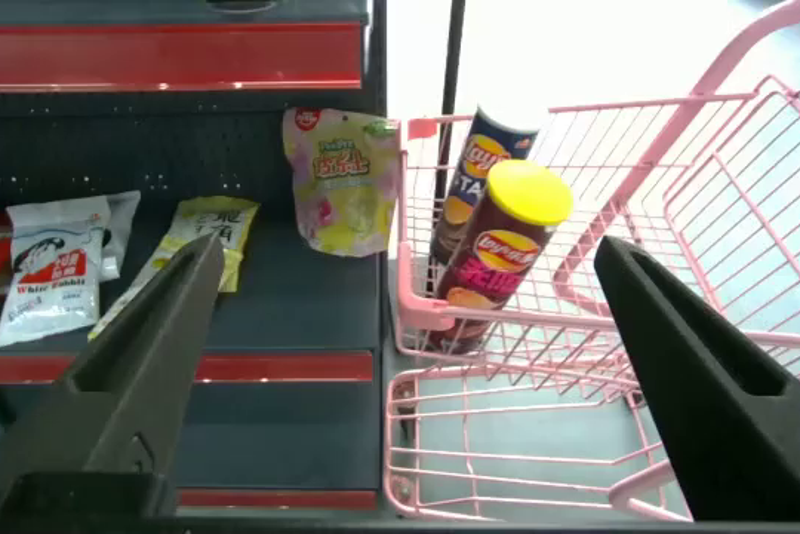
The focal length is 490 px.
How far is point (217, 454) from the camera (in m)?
0.931
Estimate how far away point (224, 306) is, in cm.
67.1
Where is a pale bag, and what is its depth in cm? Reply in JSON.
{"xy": [338, 178], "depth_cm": 67.1}
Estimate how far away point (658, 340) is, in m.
0.093
